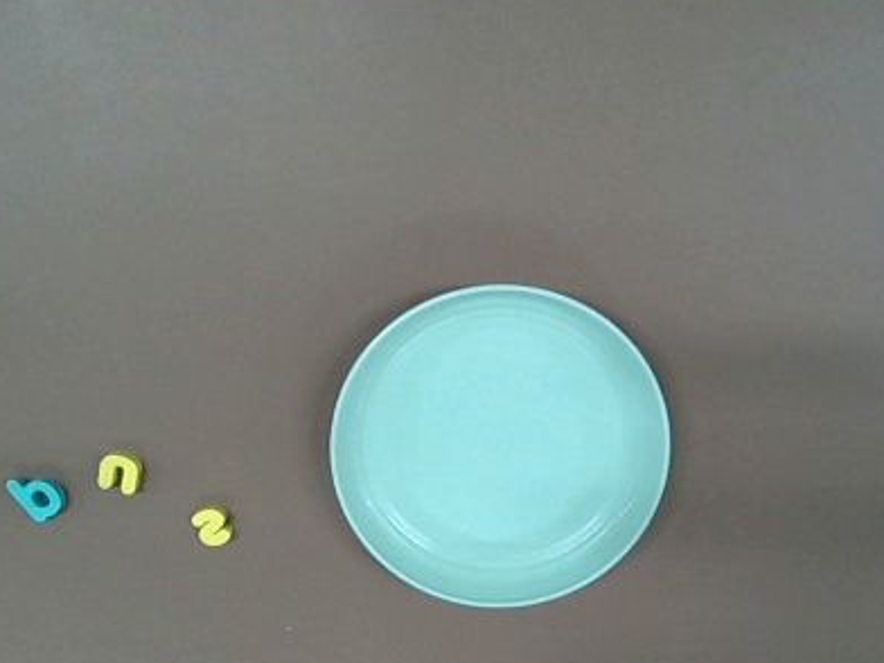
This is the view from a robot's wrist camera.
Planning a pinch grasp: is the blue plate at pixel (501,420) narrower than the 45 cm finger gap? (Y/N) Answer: Y
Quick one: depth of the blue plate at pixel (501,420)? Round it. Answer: Roughly 53 cm.
